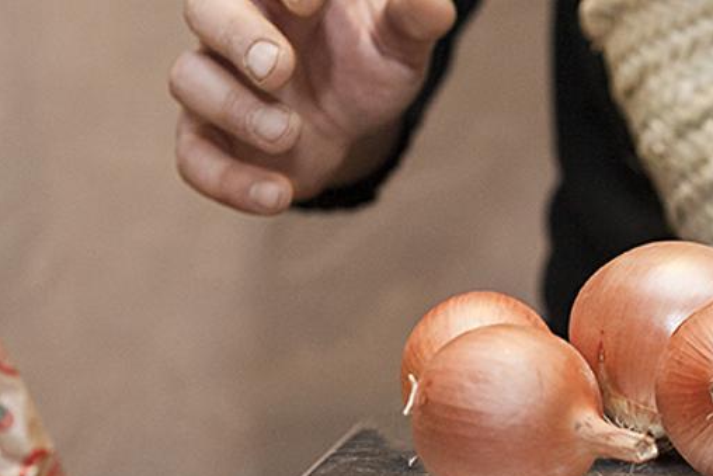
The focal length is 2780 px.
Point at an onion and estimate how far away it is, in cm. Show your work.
Location: (512, 419)
Edges: (413, 398), (654, 448)
Size in the image = sqrt((654 - 413)**2 + (448 - 398)**2) = 246 px
Physical size ~ 7.2 cm
Depth = focal length * physical size / size in the image = 2780 * 7.2 / 246 = 81.4 cm
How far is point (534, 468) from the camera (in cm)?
80.8
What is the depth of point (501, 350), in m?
0.817
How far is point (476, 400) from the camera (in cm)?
80.7
